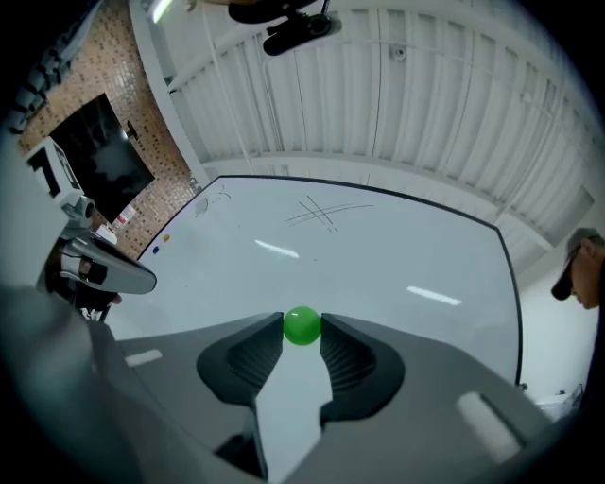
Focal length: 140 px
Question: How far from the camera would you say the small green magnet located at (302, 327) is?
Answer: Approximately 10 centimeters

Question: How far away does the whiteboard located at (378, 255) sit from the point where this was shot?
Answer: Approximately 29 centimeters

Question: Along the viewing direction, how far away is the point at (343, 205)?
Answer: Approximately 41 centimeters

